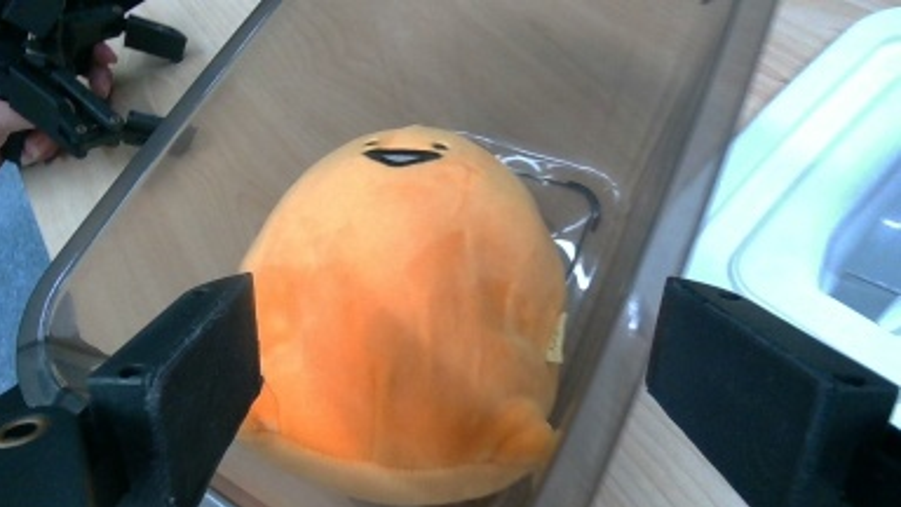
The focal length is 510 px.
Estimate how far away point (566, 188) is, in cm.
27.7
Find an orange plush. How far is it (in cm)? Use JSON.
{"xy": [402, 261], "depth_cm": 15.3}
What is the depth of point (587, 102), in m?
0.299
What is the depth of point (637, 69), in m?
0.302
